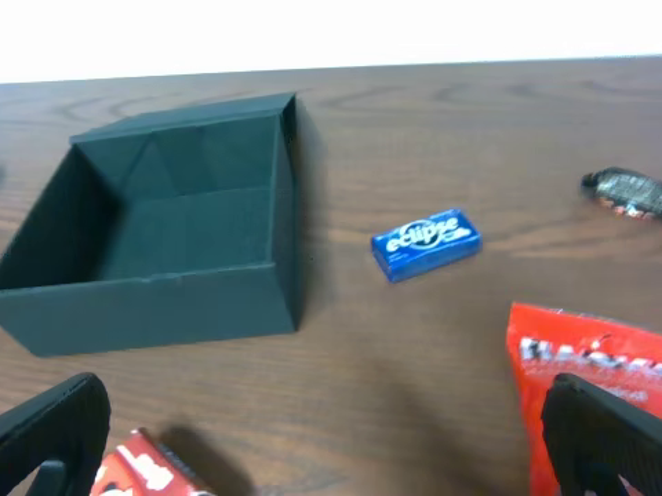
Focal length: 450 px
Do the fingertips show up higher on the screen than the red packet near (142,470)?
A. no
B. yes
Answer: B
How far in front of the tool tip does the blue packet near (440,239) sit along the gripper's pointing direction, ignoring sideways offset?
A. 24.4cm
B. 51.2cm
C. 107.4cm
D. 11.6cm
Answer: A
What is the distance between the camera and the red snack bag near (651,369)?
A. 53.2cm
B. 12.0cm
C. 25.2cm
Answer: C
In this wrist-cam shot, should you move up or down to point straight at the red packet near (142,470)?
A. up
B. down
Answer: B
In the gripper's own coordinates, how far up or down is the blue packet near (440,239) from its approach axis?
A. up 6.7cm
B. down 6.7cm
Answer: B
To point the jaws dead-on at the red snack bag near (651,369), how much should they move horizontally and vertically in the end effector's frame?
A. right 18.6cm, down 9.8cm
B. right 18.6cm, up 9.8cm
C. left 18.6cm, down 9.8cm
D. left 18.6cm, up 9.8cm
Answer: A
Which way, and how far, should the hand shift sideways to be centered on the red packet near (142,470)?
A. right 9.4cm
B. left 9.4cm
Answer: B
